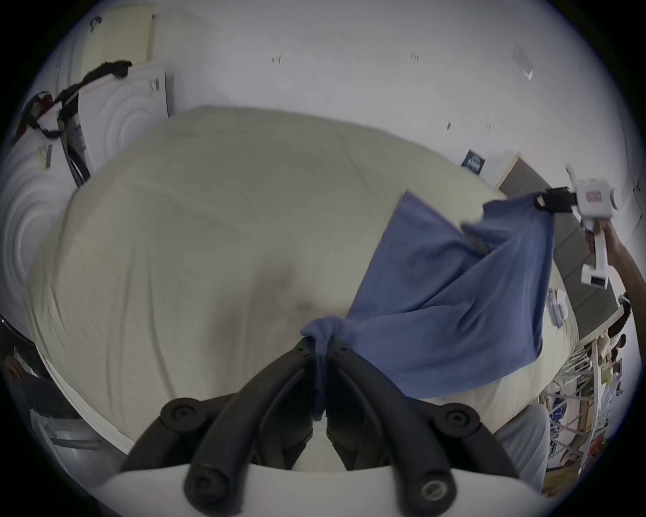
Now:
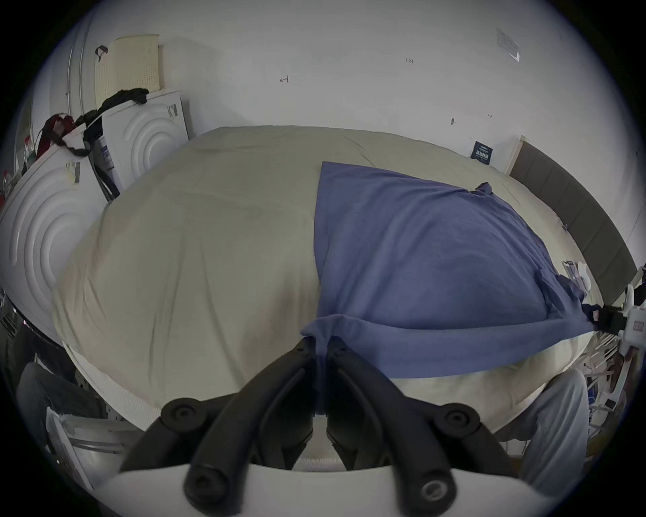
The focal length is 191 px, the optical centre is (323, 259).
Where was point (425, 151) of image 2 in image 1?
[417, 156]
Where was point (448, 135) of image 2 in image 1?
[442, 141]
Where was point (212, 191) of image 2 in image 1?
[171, 187]
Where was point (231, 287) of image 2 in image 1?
[179, 327]
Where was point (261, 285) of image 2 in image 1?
[212, 329]
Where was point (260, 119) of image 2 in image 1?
[246, 100]
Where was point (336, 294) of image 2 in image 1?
hidden
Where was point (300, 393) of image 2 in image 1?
on the gripper
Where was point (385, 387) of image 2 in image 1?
on the gripper
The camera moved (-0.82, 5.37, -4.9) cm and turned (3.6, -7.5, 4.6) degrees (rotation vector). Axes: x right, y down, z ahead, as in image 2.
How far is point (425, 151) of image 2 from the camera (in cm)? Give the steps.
Match in image 1: (417, 156)
Lens distortion: too large to triangulate
Depth by eye ≈ 65.7 cm
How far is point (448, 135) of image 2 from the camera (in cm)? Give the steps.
Match in image 1: (442, 141)
Lens distortion: too large to triangulate
Depth by eye ≈ 83.5 cm
